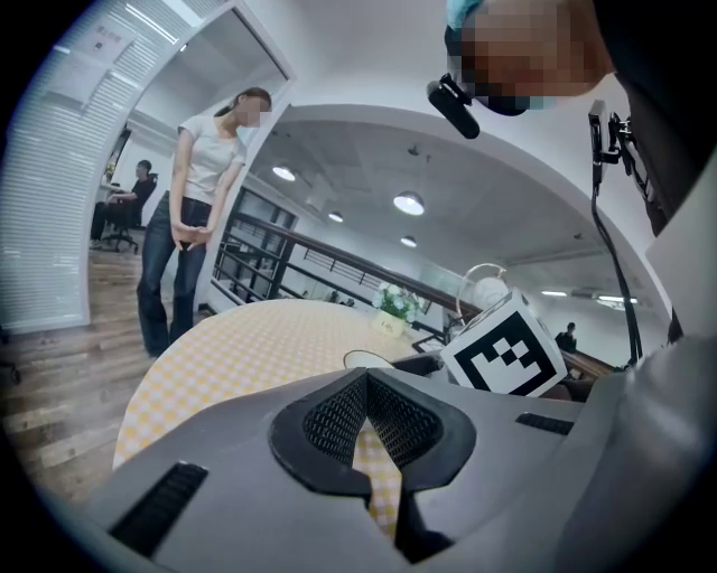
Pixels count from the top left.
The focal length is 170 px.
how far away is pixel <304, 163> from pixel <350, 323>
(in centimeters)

453.7 cm.

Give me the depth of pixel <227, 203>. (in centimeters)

107.4 cm.

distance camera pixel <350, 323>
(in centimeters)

53.6 cm.

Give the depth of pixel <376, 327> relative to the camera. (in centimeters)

56.9 cm.

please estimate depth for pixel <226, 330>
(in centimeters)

24.6 cm.

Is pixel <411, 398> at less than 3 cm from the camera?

No.

